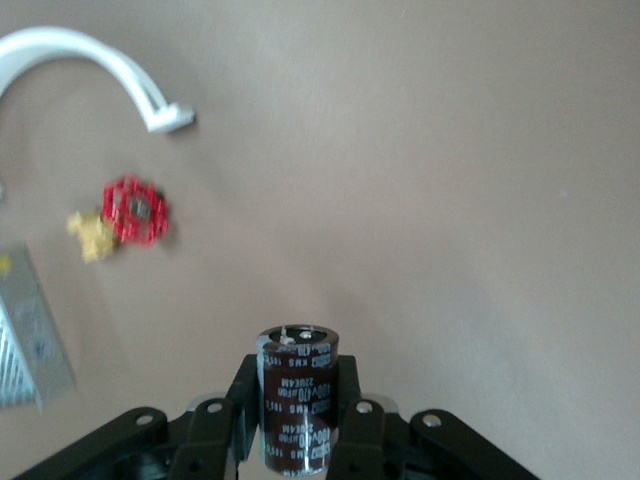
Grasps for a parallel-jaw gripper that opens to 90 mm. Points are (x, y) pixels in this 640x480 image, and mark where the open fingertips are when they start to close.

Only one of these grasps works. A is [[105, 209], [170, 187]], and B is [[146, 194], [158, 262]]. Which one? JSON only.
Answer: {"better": "A", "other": "slips"}

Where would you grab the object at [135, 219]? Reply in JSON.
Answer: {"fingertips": [[127, 243], [168, 181]]}

